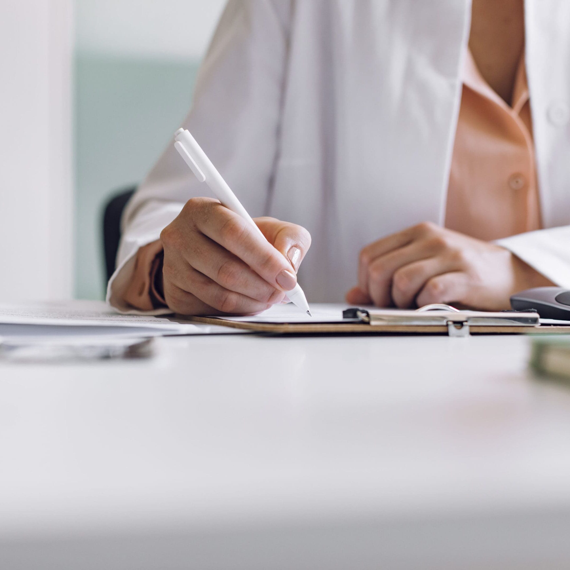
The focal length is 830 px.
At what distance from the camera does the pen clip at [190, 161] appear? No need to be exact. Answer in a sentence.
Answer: It's 53cm away.
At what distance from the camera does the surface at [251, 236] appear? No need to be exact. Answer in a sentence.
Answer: It's 52cm away.
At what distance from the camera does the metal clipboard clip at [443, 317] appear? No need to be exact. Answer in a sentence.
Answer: It's 46cm away.
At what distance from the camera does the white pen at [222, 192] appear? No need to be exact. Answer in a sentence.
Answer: It's 54cm away.
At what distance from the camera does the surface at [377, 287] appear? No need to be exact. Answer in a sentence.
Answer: It's 70cm away.
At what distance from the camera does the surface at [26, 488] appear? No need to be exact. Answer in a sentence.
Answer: It's 27cm away.
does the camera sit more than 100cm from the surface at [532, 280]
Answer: nope
